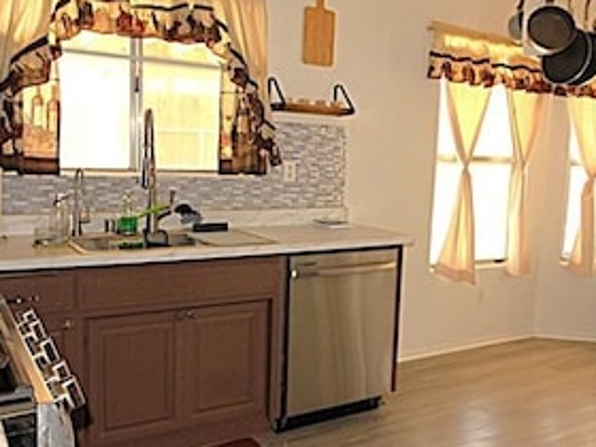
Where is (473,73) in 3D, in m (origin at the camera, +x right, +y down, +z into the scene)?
(1.11, -0.94, 3.98)

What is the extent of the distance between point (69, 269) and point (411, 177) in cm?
224

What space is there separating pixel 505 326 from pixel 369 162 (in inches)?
67.0

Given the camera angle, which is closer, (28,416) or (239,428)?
(28,416)

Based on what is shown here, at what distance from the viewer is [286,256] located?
2.94 meters

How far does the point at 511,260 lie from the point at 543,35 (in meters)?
1.75

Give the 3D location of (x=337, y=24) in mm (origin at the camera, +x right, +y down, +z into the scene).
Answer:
(232, -1119, 3631)

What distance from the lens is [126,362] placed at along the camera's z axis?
2.62 metres

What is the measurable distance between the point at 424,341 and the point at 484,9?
221 cm

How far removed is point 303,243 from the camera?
2986 millimetres

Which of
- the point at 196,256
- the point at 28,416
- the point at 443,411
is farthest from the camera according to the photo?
the point at 443,411

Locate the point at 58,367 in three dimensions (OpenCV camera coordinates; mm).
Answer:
(-487, 295, 1357)

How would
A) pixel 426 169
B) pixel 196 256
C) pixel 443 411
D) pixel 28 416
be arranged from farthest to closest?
pixel 426 169
pixel 443 411
pixel 196 256
pixel 28 416

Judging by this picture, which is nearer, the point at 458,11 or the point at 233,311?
the point at 233,311

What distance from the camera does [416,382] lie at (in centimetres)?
377

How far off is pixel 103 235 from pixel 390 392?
1652 mm

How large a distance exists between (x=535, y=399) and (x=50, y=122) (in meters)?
2.85

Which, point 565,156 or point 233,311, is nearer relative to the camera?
point 233,311

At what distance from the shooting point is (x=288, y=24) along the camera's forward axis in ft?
11.4

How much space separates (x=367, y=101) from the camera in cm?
377

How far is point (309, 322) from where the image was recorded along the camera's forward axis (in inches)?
120

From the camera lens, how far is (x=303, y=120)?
357 cm

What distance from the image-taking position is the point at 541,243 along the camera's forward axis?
15.2 feet
